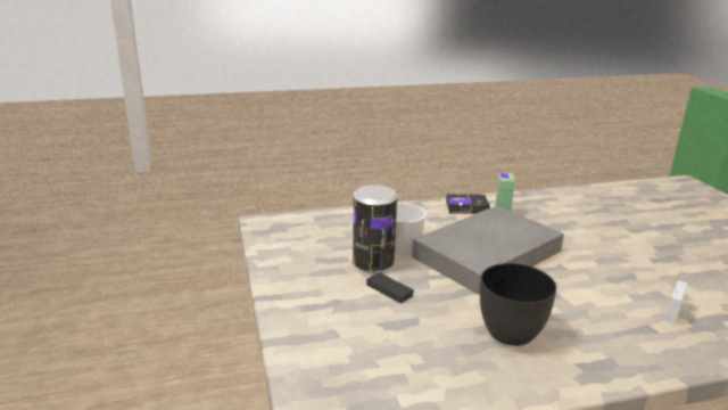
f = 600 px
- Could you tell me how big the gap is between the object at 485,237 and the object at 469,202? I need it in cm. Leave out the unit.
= 3.3
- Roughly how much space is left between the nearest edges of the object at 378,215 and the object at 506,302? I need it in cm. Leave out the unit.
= 16.8
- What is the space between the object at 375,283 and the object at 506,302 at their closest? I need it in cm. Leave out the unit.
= 10.5
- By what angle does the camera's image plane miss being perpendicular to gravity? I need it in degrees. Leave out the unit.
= 65
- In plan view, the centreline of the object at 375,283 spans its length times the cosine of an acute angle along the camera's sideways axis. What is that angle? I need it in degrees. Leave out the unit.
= 44
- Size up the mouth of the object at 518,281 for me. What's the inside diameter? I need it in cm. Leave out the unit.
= 9.1
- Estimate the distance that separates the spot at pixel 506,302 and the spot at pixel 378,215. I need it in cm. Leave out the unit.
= 23.6
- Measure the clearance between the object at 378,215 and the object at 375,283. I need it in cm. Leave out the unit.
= 1.2
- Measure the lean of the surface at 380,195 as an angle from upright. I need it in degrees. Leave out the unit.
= 89
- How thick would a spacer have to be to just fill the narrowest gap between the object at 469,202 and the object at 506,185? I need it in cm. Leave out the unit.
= 1.0
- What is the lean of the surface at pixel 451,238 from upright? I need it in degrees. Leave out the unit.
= 90
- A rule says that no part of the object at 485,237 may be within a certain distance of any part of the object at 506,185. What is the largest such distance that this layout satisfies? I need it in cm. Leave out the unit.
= 1.3
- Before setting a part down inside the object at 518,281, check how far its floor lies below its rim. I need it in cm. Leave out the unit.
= 6.9
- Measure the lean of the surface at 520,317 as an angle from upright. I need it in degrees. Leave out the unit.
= 4
